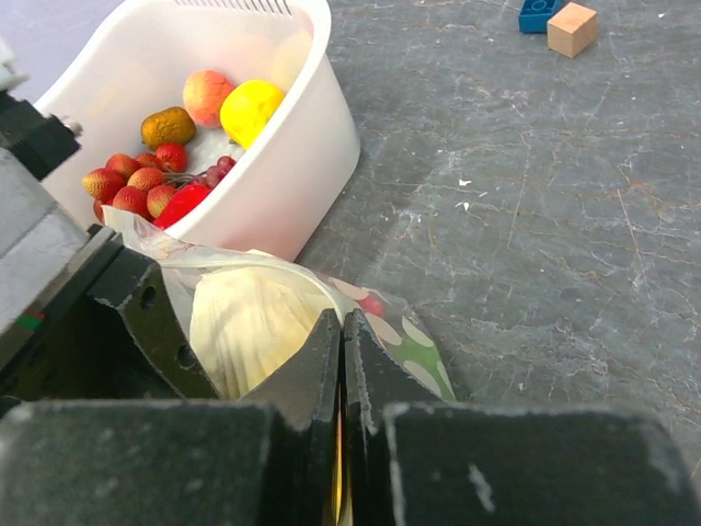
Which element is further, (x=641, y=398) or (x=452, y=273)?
(x=452, y=273)

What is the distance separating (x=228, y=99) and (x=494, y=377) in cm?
38.7

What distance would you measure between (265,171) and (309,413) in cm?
29.9

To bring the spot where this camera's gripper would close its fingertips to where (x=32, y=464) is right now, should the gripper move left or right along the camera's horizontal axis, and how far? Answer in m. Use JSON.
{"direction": "left", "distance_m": 0.019}

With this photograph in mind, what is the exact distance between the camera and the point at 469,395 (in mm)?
339

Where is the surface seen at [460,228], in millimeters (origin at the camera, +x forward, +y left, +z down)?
(402, -93, -29)

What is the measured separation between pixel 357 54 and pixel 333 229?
243mm

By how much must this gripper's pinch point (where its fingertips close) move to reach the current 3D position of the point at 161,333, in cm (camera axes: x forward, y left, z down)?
(0.5, 5.9, 0.6)

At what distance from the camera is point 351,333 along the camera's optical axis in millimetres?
119

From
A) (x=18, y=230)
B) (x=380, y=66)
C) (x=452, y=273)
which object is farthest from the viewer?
(x=380, y=66)

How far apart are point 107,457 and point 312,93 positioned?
1.192 ft

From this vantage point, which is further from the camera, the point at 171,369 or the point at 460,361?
the point at 460,361

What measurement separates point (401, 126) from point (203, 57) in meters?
0.26

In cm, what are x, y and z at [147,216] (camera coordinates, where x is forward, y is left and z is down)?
(47.6, 20.5, -4.7)

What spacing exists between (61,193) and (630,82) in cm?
56.7

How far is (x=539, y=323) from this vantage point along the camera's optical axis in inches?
13.47

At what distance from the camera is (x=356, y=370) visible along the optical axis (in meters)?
0.09

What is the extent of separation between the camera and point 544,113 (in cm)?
42.3

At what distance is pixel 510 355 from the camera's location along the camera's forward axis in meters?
0.34

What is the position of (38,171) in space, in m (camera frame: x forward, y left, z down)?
(0.094, 0.063, -0.018)

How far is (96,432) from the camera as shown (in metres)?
0.03

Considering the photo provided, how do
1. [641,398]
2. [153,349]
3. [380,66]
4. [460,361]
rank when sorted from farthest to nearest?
1. [380,66]
2. [460,361]
3. [641,398]
4. [153,349]

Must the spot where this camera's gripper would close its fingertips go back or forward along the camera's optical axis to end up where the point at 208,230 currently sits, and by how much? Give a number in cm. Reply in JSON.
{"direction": "forward", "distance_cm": 18.3}

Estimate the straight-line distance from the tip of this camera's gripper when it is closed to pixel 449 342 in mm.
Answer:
230

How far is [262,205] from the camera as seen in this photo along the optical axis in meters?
0.37

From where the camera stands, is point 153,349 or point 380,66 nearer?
point 153,349

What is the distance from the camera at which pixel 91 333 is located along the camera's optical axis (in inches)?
5.67
